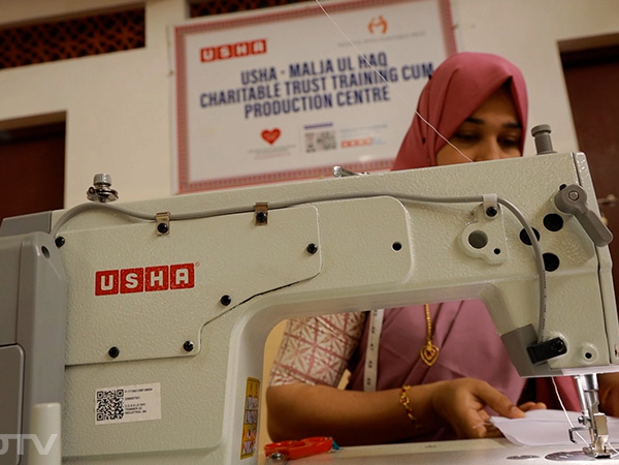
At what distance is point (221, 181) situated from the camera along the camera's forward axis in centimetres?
219

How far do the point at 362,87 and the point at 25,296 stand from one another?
1745 mm

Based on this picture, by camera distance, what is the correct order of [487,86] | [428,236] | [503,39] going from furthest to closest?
[503,39]
[487,86]
[428,236]

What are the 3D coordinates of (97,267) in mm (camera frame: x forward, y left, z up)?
(742, 275, -45)

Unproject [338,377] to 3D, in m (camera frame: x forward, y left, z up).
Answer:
(1.19, -0.06, -0.30)

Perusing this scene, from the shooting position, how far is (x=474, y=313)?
1203 millimetres

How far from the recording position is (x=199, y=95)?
90.4 inches

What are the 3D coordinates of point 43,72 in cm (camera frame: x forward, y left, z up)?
(248, 115, 69)

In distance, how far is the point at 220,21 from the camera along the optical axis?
7.78ft

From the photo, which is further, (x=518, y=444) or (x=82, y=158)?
(x=82, y=158)

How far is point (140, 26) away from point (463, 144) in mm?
1834

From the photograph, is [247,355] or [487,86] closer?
[247,355]

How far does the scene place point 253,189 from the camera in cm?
75

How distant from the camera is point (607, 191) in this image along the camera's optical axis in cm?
212

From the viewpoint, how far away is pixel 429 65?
7.15 ft

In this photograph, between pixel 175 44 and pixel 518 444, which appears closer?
pixel 518 444

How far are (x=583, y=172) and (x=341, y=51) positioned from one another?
1.70 meters

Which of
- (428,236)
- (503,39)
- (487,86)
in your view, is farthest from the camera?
(503,39)

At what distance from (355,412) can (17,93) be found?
2170 mm

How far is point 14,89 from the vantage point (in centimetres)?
248

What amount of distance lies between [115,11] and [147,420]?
7.55 ft

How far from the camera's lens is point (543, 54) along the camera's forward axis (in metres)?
2.14

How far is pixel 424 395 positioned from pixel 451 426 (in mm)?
75
